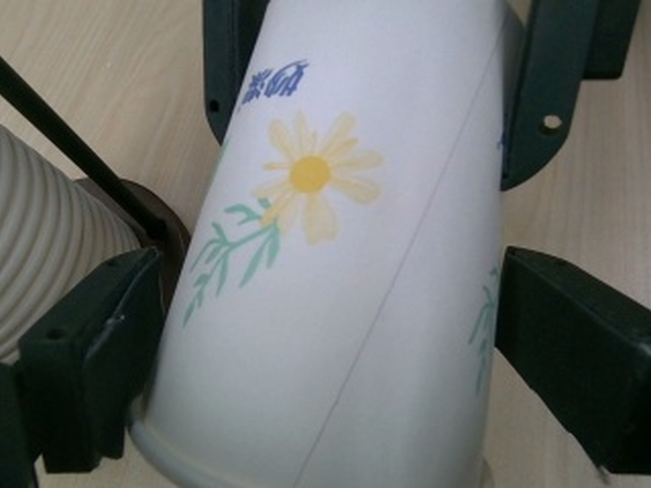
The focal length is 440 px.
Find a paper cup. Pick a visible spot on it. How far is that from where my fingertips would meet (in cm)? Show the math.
Where the fingertips would meet: at (322, 273), depth: about 11.4 cm
Paper cup: at (318, 391), depth: about 5.8 cm
Forward = object depth - fingertip depth = 5.8 - 11.4 = -5.6 cm
Right of the fingertips: about -0.5 cm
Down from the fingertips: about 1.2 cm
Distance = sqrt(forward^2 + right^2 + down^2) = sqrt((-5.6)^2 + (-0.5)^2 + 1.2^2) = 5.7 cm
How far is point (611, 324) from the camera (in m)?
0.057
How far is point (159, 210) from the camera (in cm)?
17.5
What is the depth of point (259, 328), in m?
0.061
